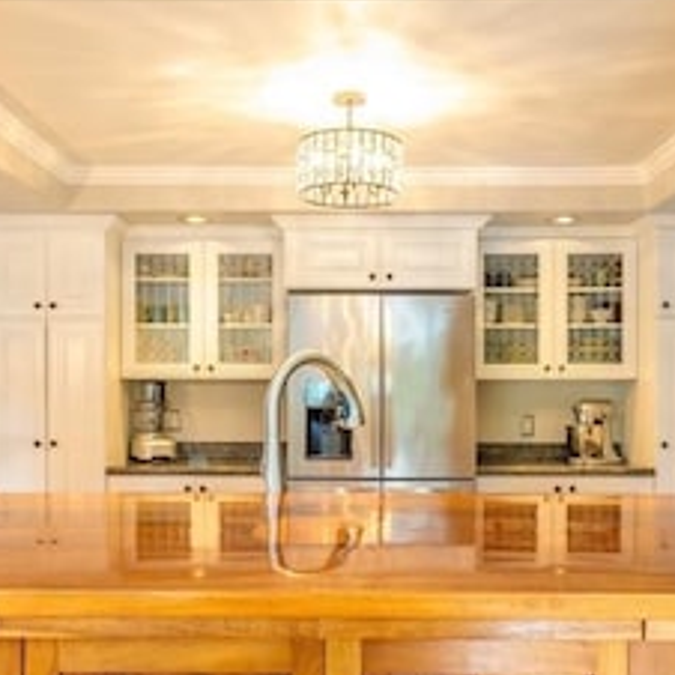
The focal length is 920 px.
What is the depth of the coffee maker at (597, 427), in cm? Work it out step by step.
Endpoints: (594, 398), (594, 465)
Physical size ≈ 36.0 cm
Size in the image = 465 - 398 = 67 px
Distance = focal length × physical size / size in the image = 920 × 36.0 / 67 = 494.3 cm
